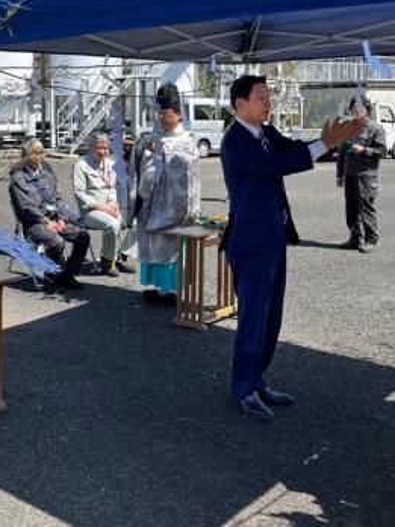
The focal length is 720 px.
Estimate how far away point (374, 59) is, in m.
3.094
